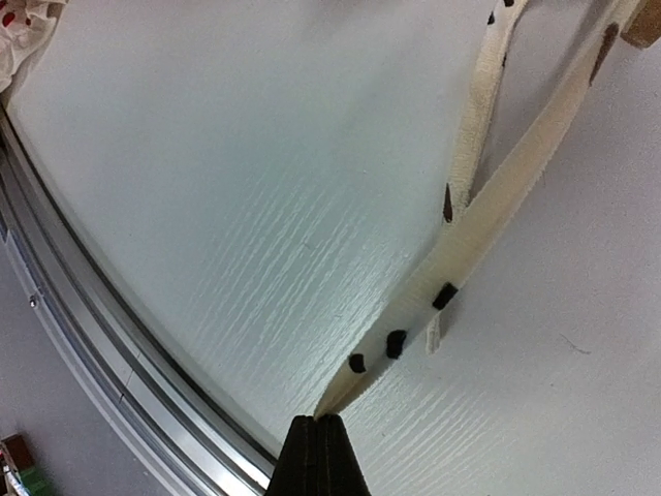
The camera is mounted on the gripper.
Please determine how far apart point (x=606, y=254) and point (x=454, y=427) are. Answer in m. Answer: 0.099 metres
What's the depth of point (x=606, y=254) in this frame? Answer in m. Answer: 0.111 metres
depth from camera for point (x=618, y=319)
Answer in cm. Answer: 11.0 centimetres
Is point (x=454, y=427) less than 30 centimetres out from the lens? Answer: yep
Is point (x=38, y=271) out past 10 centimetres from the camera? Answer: yep
